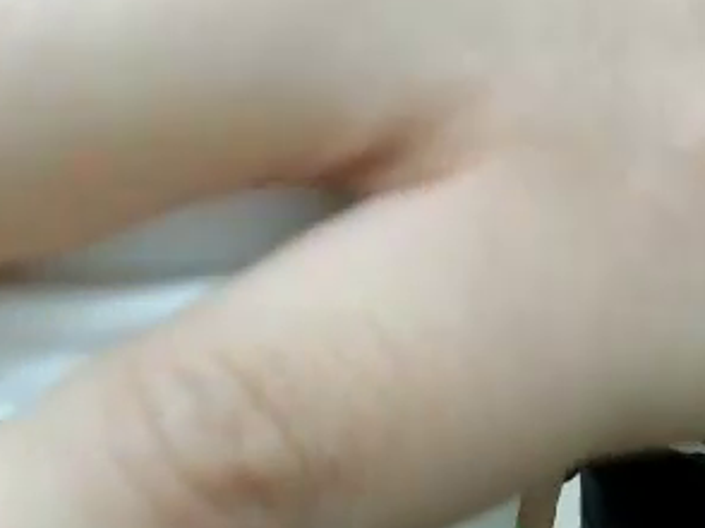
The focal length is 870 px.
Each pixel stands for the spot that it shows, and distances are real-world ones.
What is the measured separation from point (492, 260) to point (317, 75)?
0.017 m

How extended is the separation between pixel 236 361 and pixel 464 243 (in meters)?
0.016

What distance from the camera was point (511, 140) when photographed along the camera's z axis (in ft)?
0.191

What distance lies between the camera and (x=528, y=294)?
0.181 feet

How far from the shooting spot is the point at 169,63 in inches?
2.16

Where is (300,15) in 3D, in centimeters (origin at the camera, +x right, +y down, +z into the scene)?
(-0.3, -1.7, 5.7)

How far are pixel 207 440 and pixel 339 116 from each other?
0.023 metres

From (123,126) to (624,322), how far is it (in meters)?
0.035

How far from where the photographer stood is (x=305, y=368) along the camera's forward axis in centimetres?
5.3

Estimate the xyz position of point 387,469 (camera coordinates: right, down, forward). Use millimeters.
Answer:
(2, 13, 54)

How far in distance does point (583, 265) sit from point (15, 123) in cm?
3.8

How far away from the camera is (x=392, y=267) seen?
0.055 metres

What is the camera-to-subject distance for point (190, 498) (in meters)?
0.052

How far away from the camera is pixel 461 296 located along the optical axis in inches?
2.16

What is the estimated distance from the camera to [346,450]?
0.174 ft

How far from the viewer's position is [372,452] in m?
0.053

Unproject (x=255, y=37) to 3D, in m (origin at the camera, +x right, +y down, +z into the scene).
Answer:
(-0.006, -0.015, 0.056)
